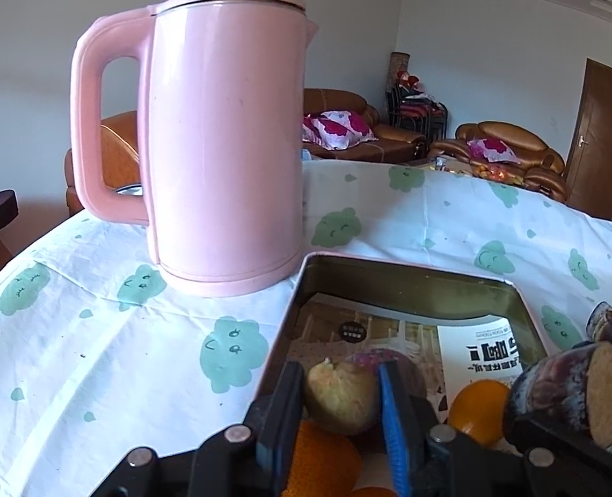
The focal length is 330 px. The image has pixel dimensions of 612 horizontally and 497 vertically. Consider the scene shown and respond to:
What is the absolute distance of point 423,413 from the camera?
0.081 metres

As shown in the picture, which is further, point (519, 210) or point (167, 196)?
point (519, 210)

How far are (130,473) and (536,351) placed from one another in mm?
200

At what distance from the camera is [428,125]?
3604 mm

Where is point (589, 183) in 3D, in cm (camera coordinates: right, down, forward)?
(348.1, -97.1, 291.6)

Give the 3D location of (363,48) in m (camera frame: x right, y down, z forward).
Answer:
(0.623, -2.497, 3.476)

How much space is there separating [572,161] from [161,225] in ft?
14.774

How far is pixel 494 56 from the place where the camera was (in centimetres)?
315.7

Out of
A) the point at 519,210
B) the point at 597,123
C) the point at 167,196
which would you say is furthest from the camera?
the point at 597,123

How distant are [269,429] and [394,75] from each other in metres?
4.733

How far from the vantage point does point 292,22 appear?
7.51 inches

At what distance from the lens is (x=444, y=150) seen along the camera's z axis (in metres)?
3.146

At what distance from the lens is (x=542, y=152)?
290.2 centimetres

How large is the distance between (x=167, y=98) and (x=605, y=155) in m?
4.611

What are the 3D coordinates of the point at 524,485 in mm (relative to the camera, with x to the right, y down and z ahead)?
(49, 53, 47)

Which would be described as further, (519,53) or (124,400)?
(519,53)

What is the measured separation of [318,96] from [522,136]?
7.674 ft

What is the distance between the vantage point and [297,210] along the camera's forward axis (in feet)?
0.929

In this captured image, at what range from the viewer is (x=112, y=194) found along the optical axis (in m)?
0.227

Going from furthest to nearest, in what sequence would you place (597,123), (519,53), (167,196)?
(519,53), (597,123), (167,196)

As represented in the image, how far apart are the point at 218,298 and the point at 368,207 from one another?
192mm

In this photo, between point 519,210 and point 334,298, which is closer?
point 334,298

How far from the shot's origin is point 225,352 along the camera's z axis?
198mm
